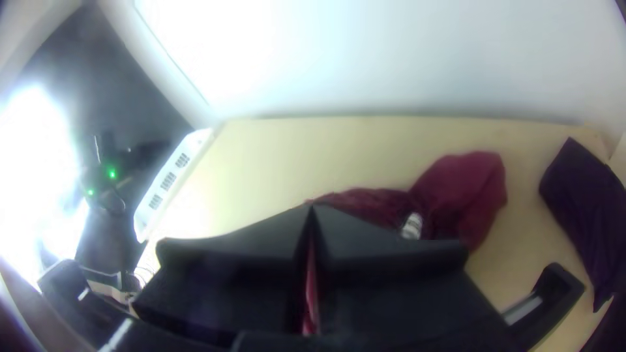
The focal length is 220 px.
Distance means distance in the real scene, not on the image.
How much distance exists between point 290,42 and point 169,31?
0.681 meters

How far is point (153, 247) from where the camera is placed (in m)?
0.560

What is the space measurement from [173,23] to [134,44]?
69.6 cm

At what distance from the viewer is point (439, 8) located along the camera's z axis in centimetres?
33.5

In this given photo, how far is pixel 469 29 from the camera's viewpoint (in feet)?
1.087

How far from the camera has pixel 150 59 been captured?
3.538 feet

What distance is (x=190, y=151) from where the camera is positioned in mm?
1095

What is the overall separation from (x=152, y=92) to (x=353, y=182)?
5.506ft

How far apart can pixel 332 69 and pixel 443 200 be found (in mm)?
469

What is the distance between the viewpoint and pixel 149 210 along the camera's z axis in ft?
2.939

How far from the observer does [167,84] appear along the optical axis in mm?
1236

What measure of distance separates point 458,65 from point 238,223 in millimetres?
624

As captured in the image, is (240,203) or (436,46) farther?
(240,203)

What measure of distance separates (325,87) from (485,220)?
0.566 meters

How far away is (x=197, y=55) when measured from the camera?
83.3cm

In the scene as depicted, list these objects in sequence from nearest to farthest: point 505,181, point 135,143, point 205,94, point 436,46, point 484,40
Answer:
point 505,181, point 484,40, point 436,46, point 205,94, point 135,143

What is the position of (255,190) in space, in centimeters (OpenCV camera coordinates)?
(-13.9, 10.0, 52.4)

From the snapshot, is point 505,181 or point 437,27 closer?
point 505,181

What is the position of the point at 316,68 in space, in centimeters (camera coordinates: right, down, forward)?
(0.9, -23.8, 62.6)

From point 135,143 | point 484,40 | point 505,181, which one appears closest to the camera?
point 505,181

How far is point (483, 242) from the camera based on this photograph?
0.234 metres

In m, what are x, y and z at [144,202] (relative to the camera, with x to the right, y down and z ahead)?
(-0.864, 0.271, 0.882)
